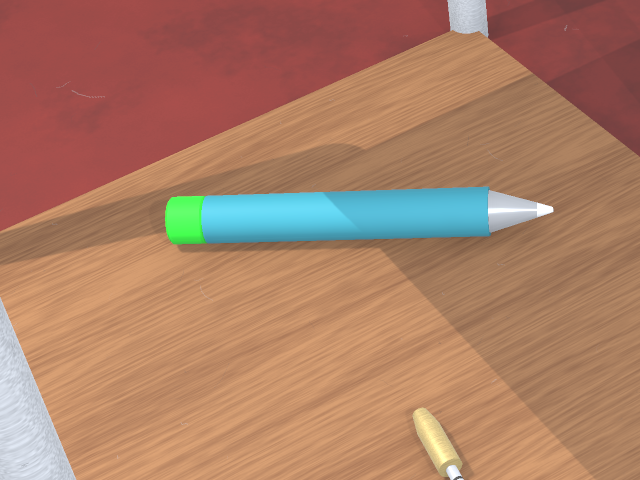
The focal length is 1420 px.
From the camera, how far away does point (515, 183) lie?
1.750ft

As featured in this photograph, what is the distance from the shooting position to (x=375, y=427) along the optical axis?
455mm

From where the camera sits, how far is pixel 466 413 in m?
0.454

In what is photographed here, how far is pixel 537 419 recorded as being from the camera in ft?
1.469

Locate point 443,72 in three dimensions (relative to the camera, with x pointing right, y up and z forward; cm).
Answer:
(5.2, 7.0, 59.3)

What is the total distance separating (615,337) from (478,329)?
46mm

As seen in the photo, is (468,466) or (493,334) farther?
(493,334)

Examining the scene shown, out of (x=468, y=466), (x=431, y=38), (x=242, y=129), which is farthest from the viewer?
(x=431, y=38)

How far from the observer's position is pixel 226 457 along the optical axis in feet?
1.493

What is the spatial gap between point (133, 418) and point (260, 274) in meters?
0.076

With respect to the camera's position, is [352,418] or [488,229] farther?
[488,229]

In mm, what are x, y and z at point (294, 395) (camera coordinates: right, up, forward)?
(-8, -52, 471)

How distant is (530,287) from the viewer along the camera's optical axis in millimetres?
492

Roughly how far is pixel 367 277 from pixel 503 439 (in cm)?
9.0

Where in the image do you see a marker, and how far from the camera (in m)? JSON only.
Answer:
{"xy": [345, 215], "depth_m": 0.511}

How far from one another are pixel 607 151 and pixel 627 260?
0.199 feet

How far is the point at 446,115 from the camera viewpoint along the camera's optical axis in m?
0.571

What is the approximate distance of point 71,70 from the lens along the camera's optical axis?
2.126 ft
